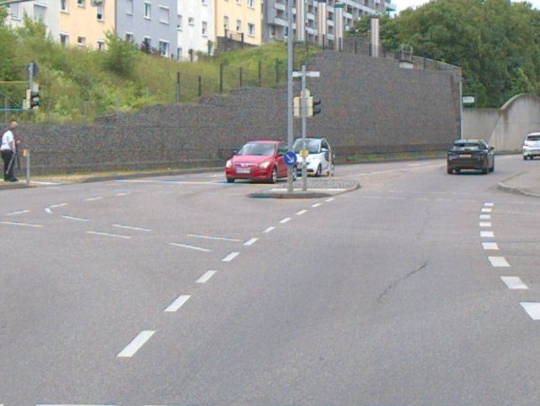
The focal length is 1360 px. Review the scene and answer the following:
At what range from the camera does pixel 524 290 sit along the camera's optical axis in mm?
16253

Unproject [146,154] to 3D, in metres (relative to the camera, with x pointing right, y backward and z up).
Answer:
(-5.29, -58.33, 1.99)

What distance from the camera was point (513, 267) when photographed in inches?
753

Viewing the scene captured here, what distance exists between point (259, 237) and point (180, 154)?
37.5m

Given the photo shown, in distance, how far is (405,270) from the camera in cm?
1857

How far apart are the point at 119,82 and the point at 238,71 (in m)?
13.7

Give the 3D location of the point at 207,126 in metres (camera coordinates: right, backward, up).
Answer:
(-2.96, -64.47, 3.48)

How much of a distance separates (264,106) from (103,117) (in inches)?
627

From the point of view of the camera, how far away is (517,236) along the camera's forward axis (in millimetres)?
25149

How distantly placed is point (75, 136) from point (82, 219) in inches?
962

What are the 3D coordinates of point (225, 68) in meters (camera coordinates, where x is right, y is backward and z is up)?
(-2.42, -74.26, 6.97)

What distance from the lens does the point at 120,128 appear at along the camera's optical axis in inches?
2223

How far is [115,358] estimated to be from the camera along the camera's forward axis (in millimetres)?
10549

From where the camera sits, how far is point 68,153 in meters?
52.1

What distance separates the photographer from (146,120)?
58.7 m

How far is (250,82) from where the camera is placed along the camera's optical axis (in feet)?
240
